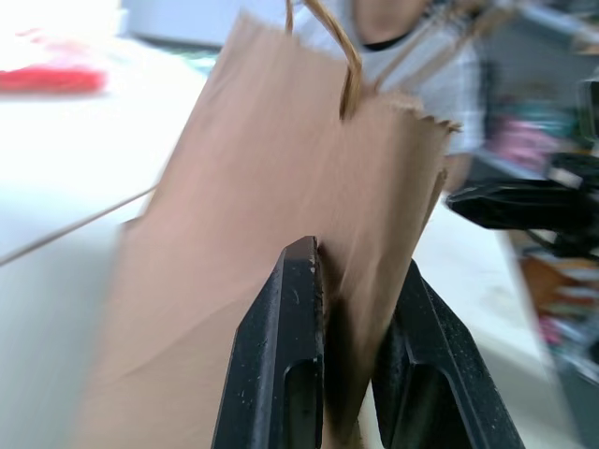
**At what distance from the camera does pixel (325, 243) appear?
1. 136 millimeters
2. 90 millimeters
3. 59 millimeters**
2. 90 millimeters

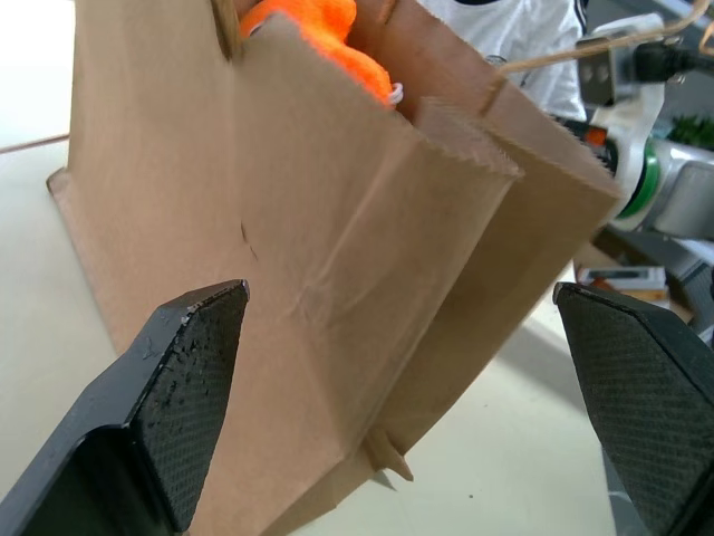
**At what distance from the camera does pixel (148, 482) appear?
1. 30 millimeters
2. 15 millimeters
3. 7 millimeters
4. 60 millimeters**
4. 60 millimeters

